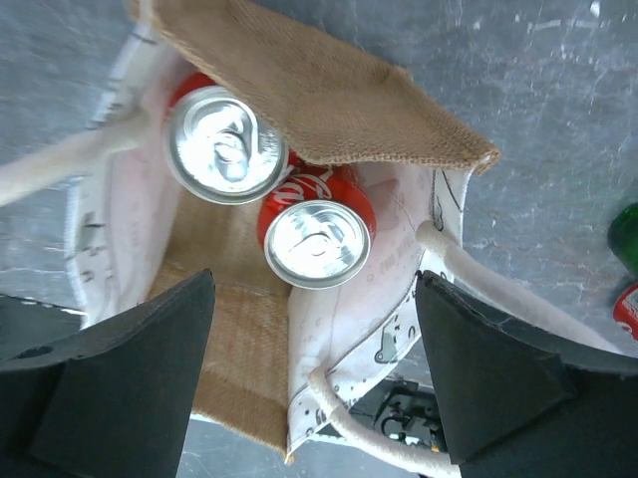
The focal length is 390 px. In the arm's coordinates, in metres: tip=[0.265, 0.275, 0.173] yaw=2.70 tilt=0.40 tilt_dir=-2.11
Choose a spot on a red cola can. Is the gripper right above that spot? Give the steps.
Red cola can: at (317, 221)
Where the gripper would land: (310, 226)
Gap right in the image ≈ 0.003 m
Gap up in the image ≈ 0.003 m
Image right, in the arm's axes = (cos(yaw), sin(yaw)) = (cos(2.70), sin(2.70)) = (-0.904, 0.427)
Image up, in the arm's axes = (-sin(yaw), cos(yaw)) = (-0.427, -0.904)
Move = gap right · image right + gap up · image up = 0.003 · (-0.904, 0.427) + 0.003 · (-0.427, -0.904) = (-0.004, -0.001) m
Goal = tip + move = (0.265, 0.275) + (-0.004, -0.001) = (0.261, 0.274) m
Distance to move = √((-0.004)² + (-0.001)²) = 0.004 m
Lined up (within 0.02 m)? 0.004 < 0.02, so yes
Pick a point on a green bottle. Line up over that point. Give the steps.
Green bottle: at (623, 229)
Where the gripper would land: (310, 226)
Gap right in the image ≈ 0.270 m
Gap up in the image ≈ -0.061 m
Image right, in the arm's axes = (cos(yaw), sin(yaw)) = (cos(2.70), sin(2.70)) = (-0.904, 0.427)
Image up, in the arm's axes = (-sin(yaw), cos(yaw)) = (-0.427, -0.904)
Move = gap right · image right + gap up · image up = 0.270 · (-0.904, 0.427) + (-0.061) · (-0.427, -0.904) = (-0.218, 0.170) m
Goal = tip + move = (0.265, 0.275) + (-0.218, 0.170) = (0.047, 0.445) m
Distance to move = √((-0.218)² + 0.170²) = 0.276 m
Lined up before the move (within 0.02 m)? 0.276 ≥ 0.02, so no
